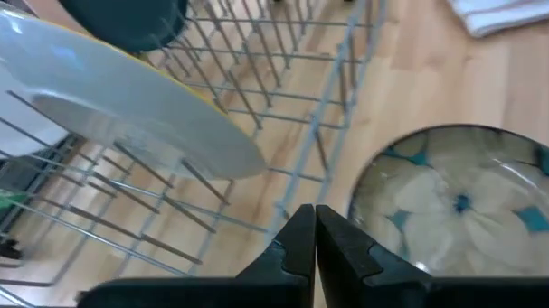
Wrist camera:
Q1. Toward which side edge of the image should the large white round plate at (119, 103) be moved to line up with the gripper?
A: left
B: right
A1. B

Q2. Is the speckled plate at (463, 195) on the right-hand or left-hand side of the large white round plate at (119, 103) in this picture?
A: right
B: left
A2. A

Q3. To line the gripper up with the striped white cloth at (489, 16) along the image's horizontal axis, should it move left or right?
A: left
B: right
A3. B

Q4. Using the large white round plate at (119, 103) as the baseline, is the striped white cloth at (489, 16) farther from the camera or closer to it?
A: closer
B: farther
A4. B

